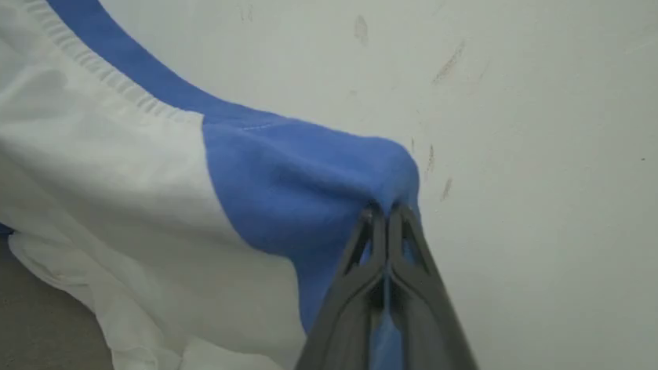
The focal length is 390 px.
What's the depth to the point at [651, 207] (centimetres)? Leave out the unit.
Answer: 15.3
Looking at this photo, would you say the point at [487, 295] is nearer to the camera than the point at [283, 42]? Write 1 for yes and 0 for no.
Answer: 1
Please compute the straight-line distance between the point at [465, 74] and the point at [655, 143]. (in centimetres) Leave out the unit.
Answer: 9.1
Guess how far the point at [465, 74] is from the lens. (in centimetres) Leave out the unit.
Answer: 18.7
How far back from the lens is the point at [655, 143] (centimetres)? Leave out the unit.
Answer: 14.6
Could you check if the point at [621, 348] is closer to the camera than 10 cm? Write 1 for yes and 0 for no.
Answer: 0
